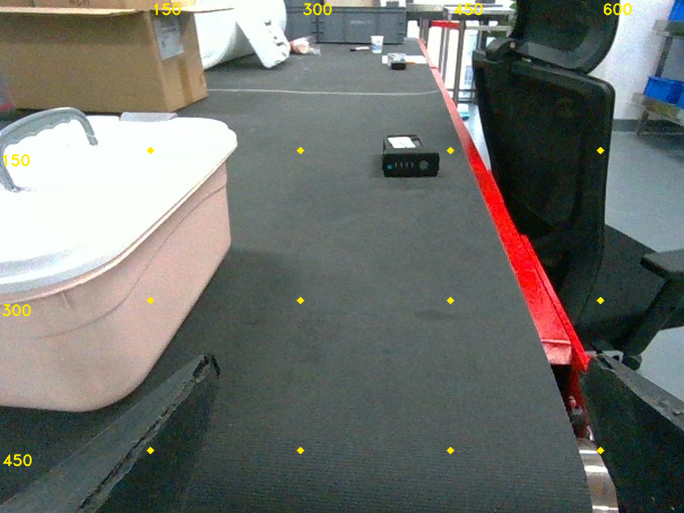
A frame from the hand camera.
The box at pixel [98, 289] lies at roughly 296 mm from the camera.
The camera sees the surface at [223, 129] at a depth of 487 mm.
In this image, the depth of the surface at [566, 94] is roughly 810 mm.
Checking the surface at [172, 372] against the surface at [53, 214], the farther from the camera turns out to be the surface at [172, 372].
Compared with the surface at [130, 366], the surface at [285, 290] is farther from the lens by 158 mm.
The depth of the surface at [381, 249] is 590 mm.
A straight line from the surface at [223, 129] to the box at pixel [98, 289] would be 249 mm long.
